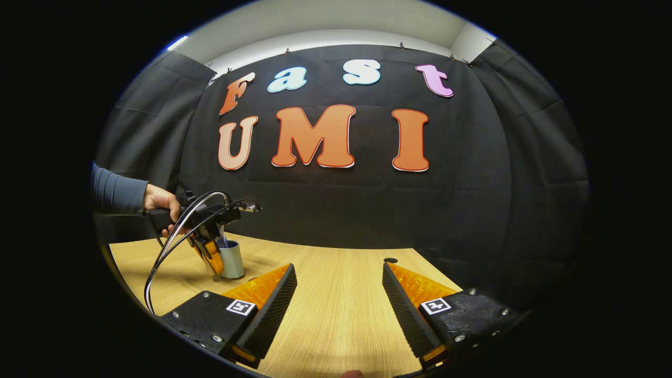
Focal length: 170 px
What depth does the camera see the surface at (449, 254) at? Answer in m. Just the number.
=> 0.623
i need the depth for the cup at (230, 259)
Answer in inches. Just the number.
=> 12.9
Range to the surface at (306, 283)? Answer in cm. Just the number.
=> 38.0
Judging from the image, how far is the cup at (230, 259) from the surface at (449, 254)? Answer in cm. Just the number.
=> 86.2
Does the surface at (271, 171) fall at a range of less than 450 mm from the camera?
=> no
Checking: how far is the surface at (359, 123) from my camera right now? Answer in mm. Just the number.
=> 632
